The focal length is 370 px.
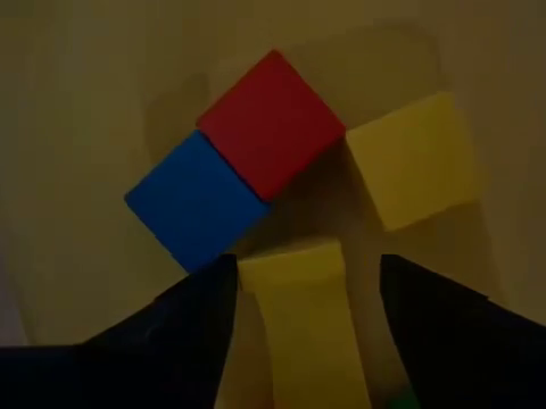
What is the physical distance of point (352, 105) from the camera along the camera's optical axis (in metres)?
0.128

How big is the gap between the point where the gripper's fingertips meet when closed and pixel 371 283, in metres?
0.033

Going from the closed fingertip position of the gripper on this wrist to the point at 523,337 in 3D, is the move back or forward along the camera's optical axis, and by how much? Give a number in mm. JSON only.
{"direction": "back", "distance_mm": 49}

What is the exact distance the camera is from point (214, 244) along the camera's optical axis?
10.2 centimetres

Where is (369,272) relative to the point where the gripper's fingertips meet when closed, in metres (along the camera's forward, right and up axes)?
(0.022, 0.023, -0.005)

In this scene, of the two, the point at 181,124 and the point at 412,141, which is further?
the point at 181,124

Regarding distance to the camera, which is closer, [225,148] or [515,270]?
[225,148]

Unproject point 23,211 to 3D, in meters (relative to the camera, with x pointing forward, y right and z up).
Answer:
(0.140, -0.095, -0.003)

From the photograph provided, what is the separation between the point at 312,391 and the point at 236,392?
42 millimetres

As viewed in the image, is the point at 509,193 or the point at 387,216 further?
the point at 509,193

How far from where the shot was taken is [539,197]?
0.126 metres

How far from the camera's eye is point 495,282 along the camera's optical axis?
0.420 ft

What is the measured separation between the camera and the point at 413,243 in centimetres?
12.9

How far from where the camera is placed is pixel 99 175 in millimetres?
137

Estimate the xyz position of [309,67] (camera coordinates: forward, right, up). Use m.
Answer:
(0.129, 0.013, 0.048)

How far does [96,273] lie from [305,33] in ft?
0.381

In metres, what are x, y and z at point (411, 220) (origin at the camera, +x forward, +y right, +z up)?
(0.097, 0.036, -0.004)

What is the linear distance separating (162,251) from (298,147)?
0.227 ft

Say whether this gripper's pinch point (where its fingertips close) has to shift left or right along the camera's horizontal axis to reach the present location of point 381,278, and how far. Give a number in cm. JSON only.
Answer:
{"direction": "right", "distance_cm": 2.0}

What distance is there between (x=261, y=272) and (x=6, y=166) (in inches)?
4.29

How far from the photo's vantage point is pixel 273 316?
104 millimetres

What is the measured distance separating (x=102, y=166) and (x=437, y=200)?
114 millimetres

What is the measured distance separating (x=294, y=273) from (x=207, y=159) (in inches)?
1.54

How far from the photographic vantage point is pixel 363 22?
0.127 metres

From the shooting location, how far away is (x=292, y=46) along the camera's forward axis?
0.129 meters
